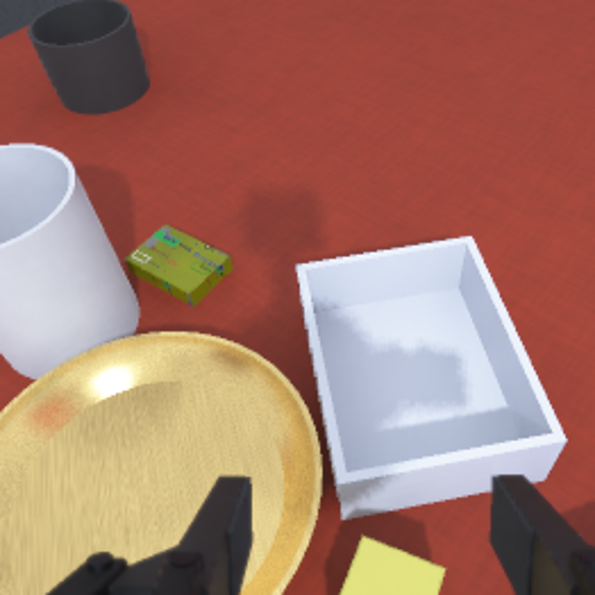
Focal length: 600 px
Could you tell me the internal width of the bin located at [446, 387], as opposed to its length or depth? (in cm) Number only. 10
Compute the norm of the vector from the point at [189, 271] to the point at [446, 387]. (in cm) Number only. 18
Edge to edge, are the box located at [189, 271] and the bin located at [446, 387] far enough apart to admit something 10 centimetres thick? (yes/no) no
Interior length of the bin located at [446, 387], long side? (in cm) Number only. 13
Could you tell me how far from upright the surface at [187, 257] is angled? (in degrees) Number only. 90
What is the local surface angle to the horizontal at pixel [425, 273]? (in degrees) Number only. 90
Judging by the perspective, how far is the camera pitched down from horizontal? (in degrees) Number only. 49
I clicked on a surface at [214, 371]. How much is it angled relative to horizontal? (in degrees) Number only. 43
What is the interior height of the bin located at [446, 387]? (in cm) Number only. 4
